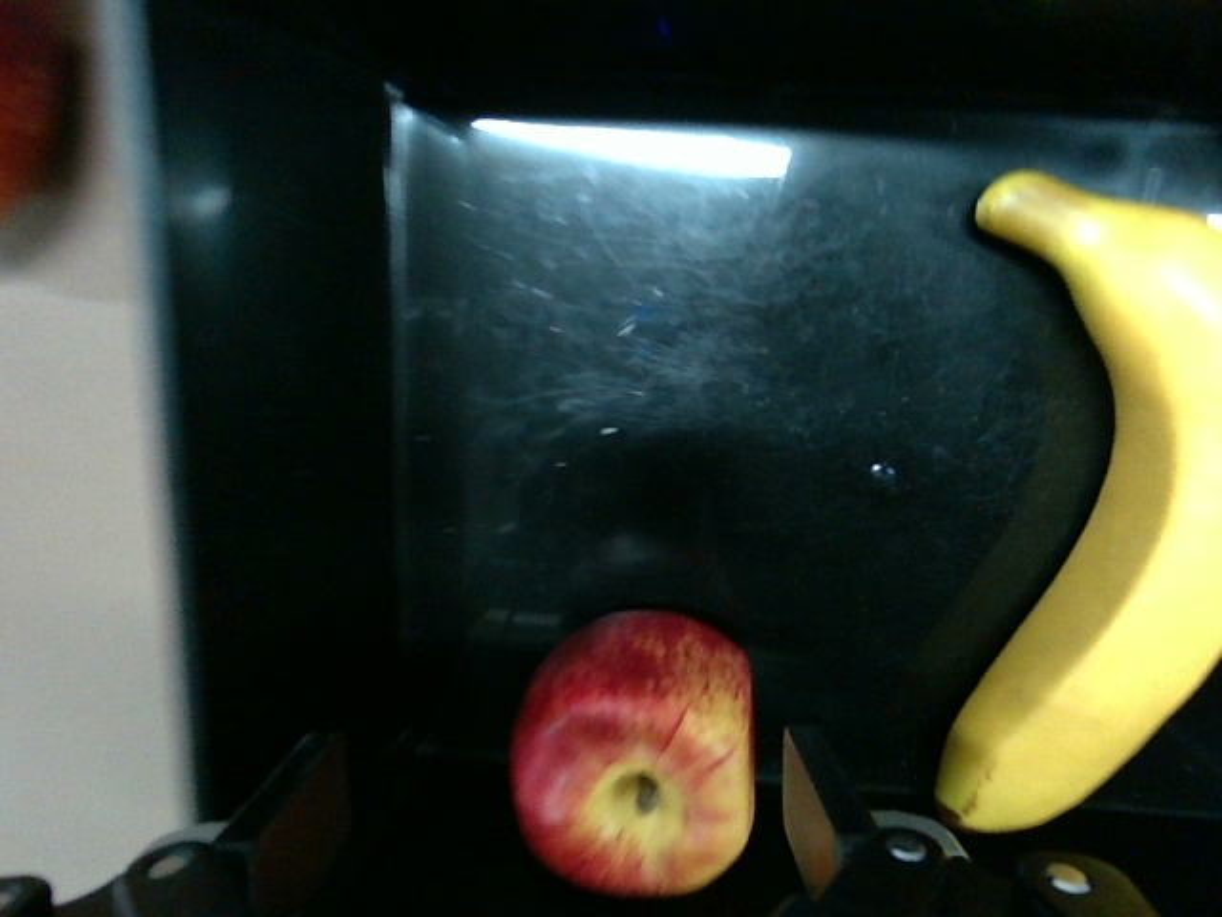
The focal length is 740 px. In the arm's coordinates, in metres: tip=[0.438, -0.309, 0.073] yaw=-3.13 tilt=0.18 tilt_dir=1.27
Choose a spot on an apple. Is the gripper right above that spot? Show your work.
Apple: at (634, 780)
Spot straight below the gripper: (582, 680)
Error right in the image ≈ 0.013 m
Error up in the image ≈ -0.023 m
Image right, in the arm's axes = (cos(yaw), sin(yaw)) = (cos(-3.13), sin(-3.13)) = (-1.000, -0.012)
Image up, in the arm's axes = (-sin(yaw), cos(yaw)) = (0.012, -1.000)
Move = error right × image right + error up × image up = 0.013 × (-1.000, -0.012) + (-0.023) × (0.012, -1.000) = (-0.013, 0.023) m
Target = tip + move = (0.438, -0.309) + (-0.013, 0.023) = (0.425, -0.286) m
Length of the move = √((-0.013)² + 0.023²) = 0.026 m
Lined up (within 0.02 m)? 0.026 ≥ 0.02, so no
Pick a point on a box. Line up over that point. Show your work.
Box: at (575, 344)
Spot straight below the gripper: (582, 680)
Error right in the image ≈ -0.005 m
Error up in the image ≈ 0.081 m
Image right, in the arm's axes = (cos(yaw), sin(yaw)) = (cos(-3.13), sin(-3.13)) = (-1.000, -0.012)
Image up, in the arm's axes = (-sin(yaw), cos(yaw)) = (0.012, -1.000)
Move = error right × image right + error up × image up = -0.005 × (-1.000, -0.012) + 0.081 × (0.012, -1.000) = (0.006, -0.081) m
Target = tip + move = (0.438, -0.309) + (0.006, -0.081) = (0.444, -0.390) m
Length of the move = √(0.006² + (-0.081)²) = 0.081 m
Lined up before moving (within 0.02 m)? 0.081 ≥ 0.02, so no
